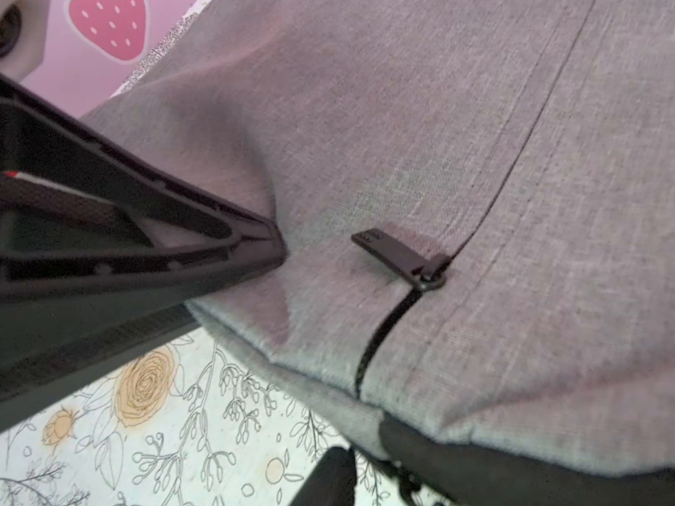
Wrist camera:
What's the depth of the point at (335, 0) in this frame?
[1] 7.2 inches [2] 4.3 inches [3] 12.1 inches [4] 2.5 inches
1
How far apart are the point at (347, 131) and the point at (571, 64) in real space, point to point?
[1] 1.3 inches [2] 2.8 inches [3] 6.1 inches
2
Who's farther from the camera here, the point at (571, 64) or the point at (581, 222)?
[1] the point at (571, 64) [2] the point at (581, 222)
1
How far is the point at (365, 354) from me, looking through this camera?
[1] 2.1 inches [2] 3.6 inches [3] 1.2 inches
2
camera to the point at (133, 475) distance pls
[1] 3.2 inches [2] 15.9 inches [3] 5.4 inches [4] 9.3 inches
4
Report the depth value at the point at (347, 131).
[1] 5.5 inches [2] 11.1 inches
1
So how far away from us is the point at (444, 281) in this picture?
[1] 1.9 inches [2] 3.7 inches [3] 2.7 inches
2
Using depth, how far is the point at (365, 354) from the point at (444, 281)?
0.9 inches
